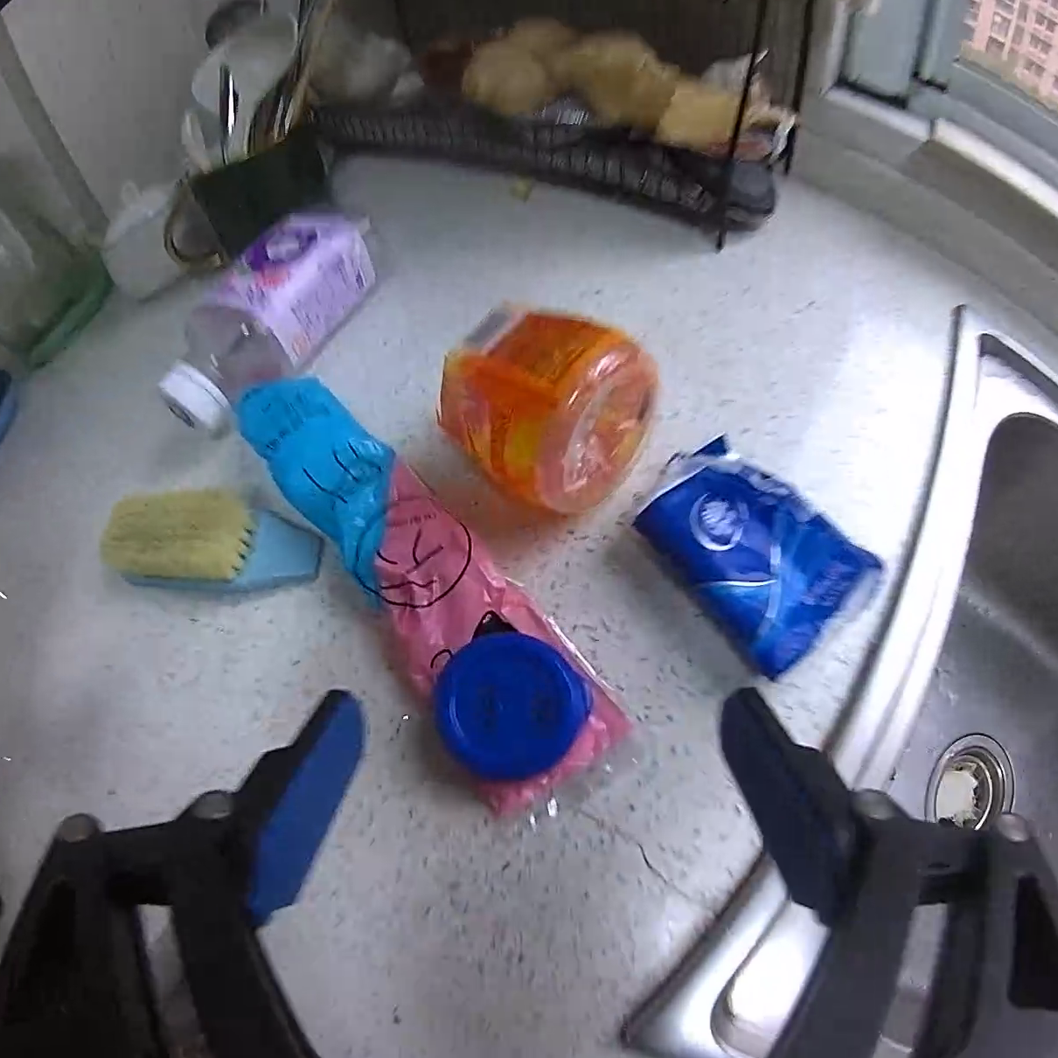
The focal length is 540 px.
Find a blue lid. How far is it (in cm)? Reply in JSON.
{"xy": [512, 706], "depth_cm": 14.4}
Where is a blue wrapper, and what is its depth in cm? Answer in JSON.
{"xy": [769, 568], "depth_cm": 15.4}
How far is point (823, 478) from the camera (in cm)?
18.8
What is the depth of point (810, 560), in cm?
15.3
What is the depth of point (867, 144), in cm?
23.5
